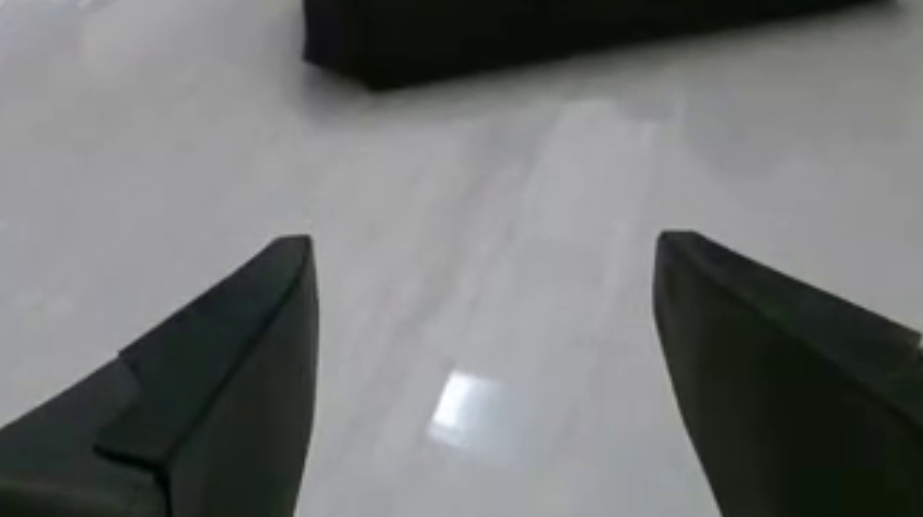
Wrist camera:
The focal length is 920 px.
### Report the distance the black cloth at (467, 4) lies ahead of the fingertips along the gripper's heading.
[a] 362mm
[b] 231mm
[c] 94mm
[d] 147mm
b

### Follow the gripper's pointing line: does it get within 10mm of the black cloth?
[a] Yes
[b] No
b

